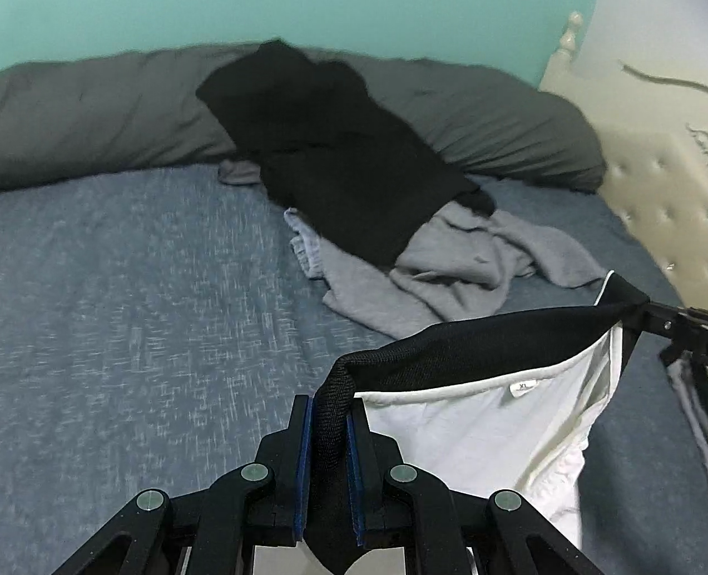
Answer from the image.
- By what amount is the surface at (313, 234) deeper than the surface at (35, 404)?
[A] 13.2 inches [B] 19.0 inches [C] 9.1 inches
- [C] 9.1 inches
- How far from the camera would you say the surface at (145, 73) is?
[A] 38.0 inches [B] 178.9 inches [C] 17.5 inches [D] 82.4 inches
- [C] 17.5 inches
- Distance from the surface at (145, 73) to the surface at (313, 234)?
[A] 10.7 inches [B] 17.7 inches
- [B] 17.7 inches
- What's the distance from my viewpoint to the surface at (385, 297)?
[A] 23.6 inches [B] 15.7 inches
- [B] 15.7 inches
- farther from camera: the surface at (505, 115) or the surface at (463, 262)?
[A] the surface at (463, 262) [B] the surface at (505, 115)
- [B] the surface at (505, 115)
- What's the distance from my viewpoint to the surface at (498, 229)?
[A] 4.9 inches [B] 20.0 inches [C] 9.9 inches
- [B] 20.0 inches
